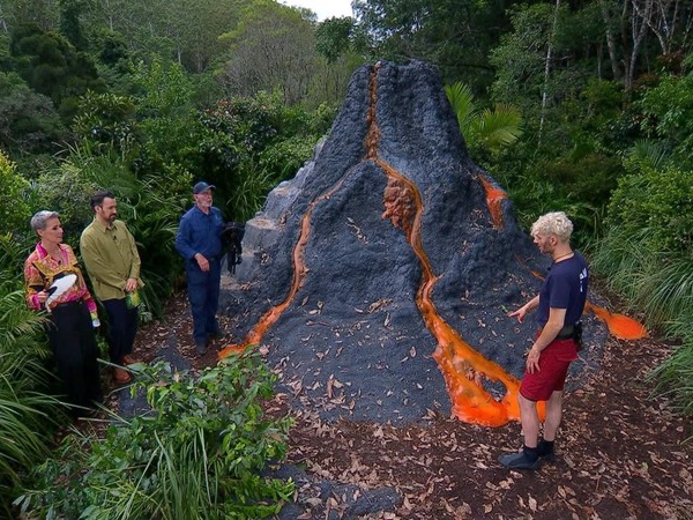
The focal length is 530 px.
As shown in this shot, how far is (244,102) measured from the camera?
31.3 feet

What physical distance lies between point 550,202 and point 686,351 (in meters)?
3.80

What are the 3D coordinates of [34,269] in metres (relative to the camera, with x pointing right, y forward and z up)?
(-2.14, 3.52, -0.07)

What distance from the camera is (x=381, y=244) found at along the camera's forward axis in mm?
4844

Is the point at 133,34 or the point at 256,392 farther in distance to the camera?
the point at 133,34

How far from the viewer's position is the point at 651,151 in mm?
7443

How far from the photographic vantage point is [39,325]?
389cm

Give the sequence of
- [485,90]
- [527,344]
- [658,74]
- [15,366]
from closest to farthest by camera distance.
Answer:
[15,366] → [527,344] → [658,74] → [485,90]

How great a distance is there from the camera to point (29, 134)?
15.4 m

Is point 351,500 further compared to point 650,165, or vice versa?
point 650,165

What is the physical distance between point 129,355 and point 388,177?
2.95 meters

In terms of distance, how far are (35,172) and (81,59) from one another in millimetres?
18606

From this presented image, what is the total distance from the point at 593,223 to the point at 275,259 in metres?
4.76

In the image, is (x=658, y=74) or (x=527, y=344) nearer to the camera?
(x=527, y=344)

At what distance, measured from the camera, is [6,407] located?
3224 millimetres

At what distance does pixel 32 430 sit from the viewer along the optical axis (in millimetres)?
3452

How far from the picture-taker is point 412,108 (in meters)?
5.43

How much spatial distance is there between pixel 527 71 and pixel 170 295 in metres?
8.77

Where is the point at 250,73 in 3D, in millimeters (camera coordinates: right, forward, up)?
(-4156, 22453, 8016)

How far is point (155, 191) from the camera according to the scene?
6.69 metres

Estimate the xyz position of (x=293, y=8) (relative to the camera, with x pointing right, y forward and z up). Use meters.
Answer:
(-2.57, 25.50, 12.22)

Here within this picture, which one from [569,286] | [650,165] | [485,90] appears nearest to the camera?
[569,286]

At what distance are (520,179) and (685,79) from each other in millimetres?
2506
